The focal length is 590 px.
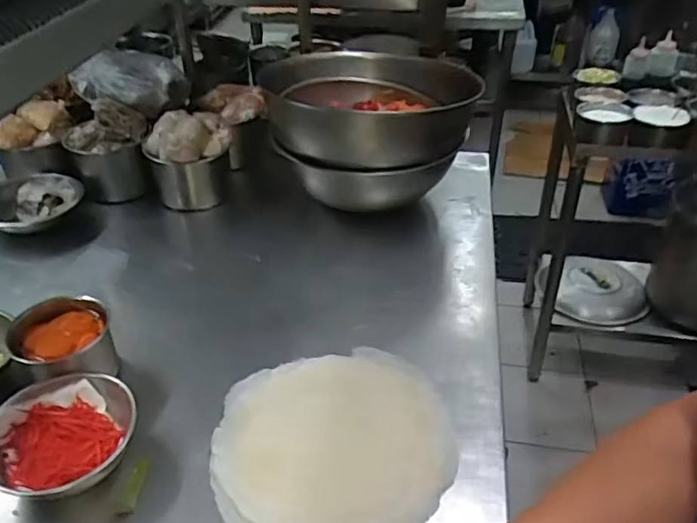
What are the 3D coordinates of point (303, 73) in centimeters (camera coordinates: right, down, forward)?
(-8.3, -34.7, 111.1)

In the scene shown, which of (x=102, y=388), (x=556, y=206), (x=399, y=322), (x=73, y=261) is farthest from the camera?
(x=556, y=206)

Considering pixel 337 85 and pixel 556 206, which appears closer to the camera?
pixel 337 85

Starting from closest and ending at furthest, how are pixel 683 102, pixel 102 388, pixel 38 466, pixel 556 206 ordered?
pixel 38 466 → pixel 102 388 → pixel 683 102 → pixel 556 206

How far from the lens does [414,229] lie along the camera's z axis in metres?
1.032

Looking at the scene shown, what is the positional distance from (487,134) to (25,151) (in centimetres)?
179.6

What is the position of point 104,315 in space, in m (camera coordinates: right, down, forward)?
(-0.317, 0.070, 0.762)

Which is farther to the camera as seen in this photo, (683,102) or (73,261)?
(683,102)

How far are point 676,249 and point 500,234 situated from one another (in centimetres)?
80.1

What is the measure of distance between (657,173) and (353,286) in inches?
79.29

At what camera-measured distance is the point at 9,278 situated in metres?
0.917

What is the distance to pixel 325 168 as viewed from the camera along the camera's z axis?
92.3cm

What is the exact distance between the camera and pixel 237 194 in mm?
1079

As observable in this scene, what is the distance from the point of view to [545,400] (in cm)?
179.8

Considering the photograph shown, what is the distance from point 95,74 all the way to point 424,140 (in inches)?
24.76

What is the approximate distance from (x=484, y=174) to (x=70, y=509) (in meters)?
0.956

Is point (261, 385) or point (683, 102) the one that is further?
point (683, 102)

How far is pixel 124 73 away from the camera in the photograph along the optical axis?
1.118m

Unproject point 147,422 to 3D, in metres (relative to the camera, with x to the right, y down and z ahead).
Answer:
(-0.247, 0.198, 0.716)

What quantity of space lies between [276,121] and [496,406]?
1.812 feet

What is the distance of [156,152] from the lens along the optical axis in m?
1.032

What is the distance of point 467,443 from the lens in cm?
68.3

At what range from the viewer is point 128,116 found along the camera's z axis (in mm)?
1098
